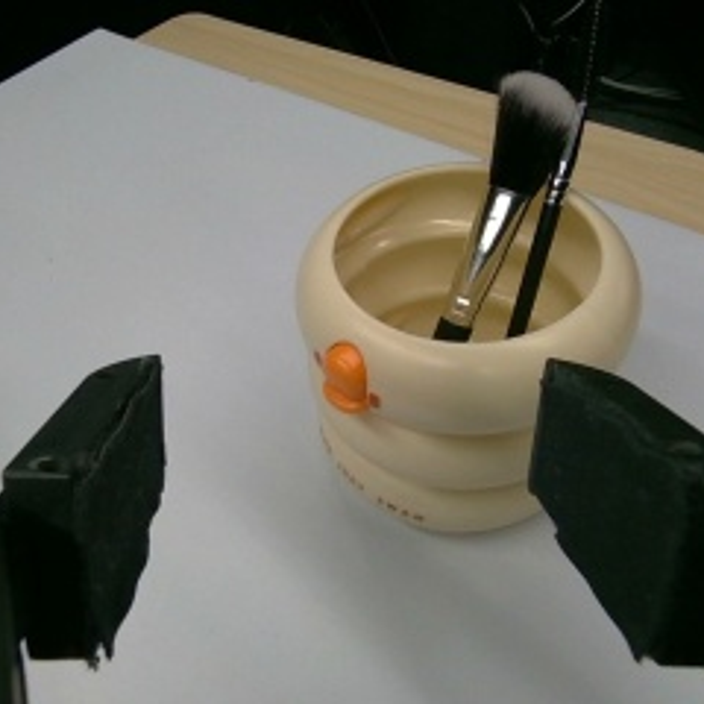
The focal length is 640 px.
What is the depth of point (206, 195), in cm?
39.6
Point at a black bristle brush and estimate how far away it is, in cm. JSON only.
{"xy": [535, 101], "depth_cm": 18.7}
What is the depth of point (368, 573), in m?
0.231
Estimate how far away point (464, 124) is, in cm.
43.9
